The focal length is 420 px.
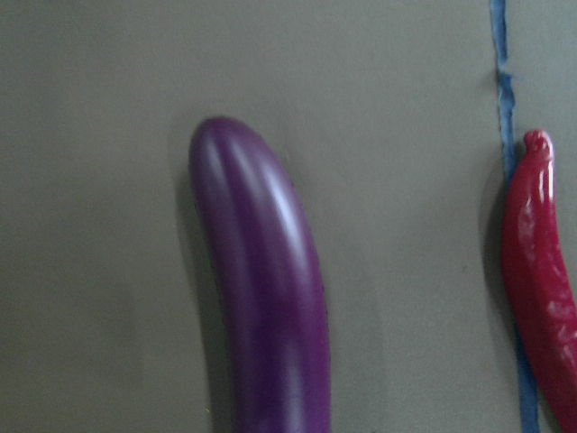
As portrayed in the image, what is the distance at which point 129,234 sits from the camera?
189 mm

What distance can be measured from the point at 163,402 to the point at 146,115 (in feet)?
0.430

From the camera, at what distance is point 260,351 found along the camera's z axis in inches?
6.52

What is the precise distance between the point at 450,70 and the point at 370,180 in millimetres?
67

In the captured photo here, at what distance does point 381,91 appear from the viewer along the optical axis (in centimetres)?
20.0

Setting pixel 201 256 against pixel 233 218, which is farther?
pixel 201 256

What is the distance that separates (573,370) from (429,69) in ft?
0.502

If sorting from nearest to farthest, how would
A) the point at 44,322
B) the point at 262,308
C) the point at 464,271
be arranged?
the point at 262,308 → the point at 44,322 → the point at 464,271

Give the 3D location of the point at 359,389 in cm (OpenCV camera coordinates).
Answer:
(3.4, 8.2, 20.1)

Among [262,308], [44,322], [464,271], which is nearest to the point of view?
[262,308]

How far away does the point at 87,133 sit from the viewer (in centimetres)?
18.6

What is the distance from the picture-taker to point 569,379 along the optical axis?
7.38 inches

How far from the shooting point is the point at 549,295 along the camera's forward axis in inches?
7.45

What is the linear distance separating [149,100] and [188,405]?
0.460 ft

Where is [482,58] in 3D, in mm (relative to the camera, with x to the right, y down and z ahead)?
(95, -79, 206)

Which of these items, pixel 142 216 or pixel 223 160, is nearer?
pixel 223 160

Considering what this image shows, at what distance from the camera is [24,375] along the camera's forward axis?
185 mm

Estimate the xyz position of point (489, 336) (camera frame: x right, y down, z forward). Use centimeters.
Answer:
(9.9, 5.9, 20.8)

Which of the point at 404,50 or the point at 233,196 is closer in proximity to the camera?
the point at 233,196

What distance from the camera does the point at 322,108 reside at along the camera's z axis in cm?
19.7

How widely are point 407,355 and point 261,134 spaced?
0.417 feet

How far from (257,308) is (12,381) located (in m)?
0.117

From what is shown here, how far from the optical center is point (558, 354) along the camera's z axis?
0.618 ft
